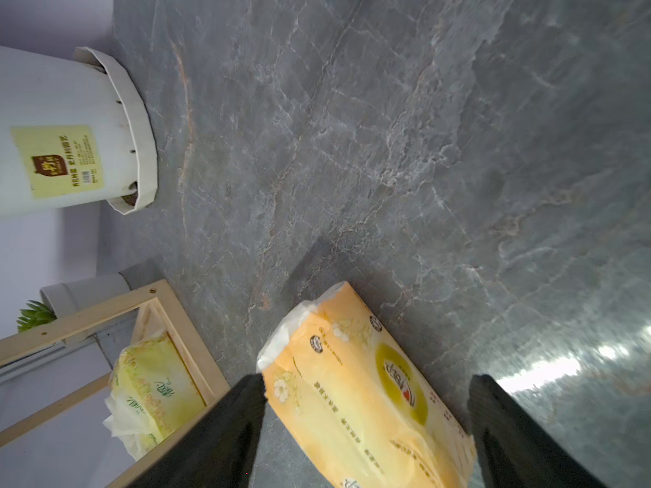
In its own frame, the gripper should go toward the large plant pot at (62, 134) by twenty-seven centimetres left and five centimetres up.
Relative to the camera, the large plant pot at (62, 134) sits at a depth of twenty-four centimetres.
